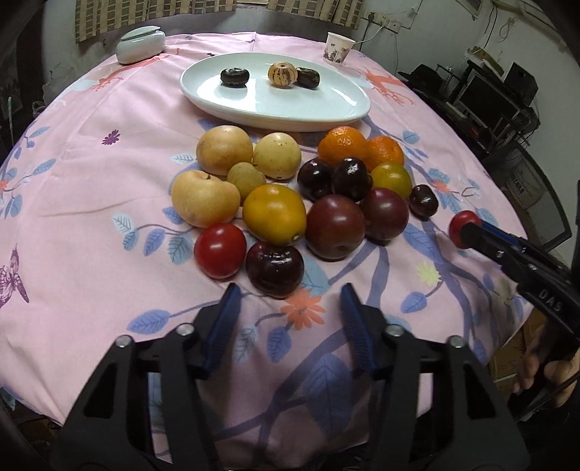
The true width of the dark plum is 32 mm.
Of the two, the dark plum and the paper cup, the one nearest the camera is the dark plum.
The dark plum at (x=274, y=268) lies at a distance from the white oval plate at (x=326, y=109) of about 240 mm.
